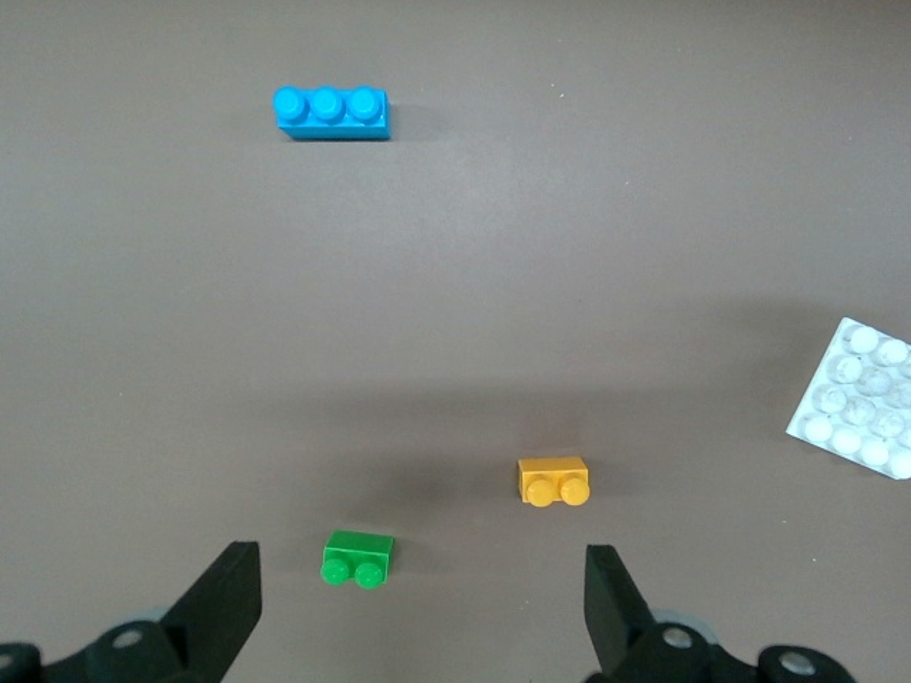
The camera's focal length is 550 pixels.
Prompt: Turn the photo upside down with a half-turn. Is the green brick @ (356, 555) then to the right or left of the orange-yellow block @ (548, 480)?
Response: Right.

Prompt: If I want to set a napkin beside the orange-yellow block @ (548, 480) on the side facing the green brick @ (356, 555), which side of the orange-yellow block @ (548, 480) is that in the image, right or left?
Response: Left.

